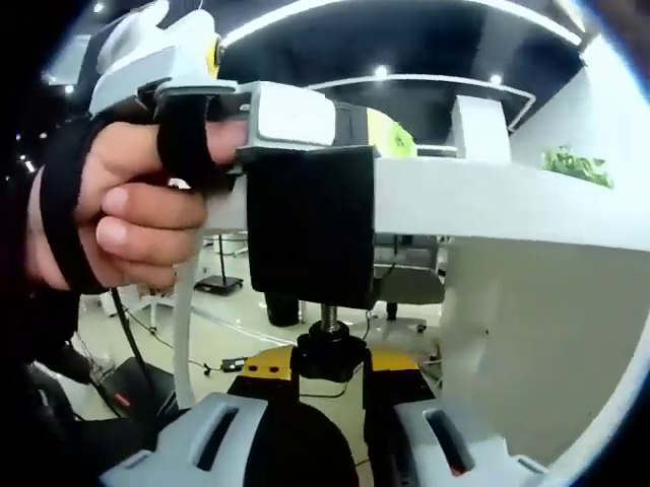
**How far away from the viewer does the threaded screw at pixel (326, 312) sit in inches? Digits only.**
4

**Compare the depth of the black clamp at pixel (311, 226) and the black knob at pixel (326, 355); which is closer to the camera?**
black clamp

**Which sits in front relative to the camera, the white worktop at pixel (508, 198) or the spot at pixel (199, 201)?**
white worktop at pixel (508, 198)

